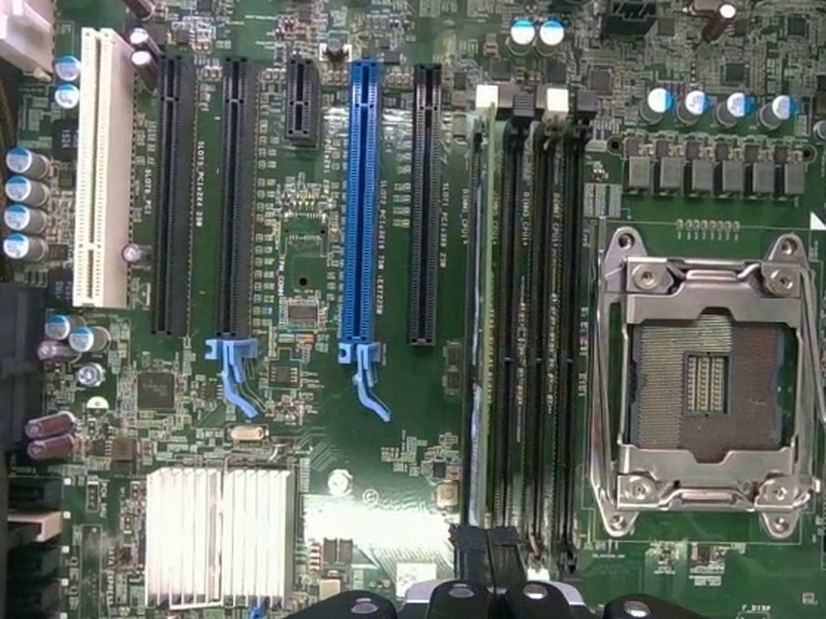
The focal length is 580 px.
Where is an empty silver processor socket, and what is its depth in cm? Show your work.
Position in the image: (715, 365)
Edge pixels: (712, 509), (714, 260)
Apparent size = √((714 − 712)² + (509 − 260)²) = 249 px
Actual size ≈ 8.4 cm
Depth = focal length × actual size / apparent size = 580 × 8.4 / 249 = 19.6 cm
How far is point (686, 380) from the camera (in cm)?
19.5
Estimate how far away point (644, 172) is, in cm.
19.3
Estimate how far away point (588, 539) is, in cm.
19.7
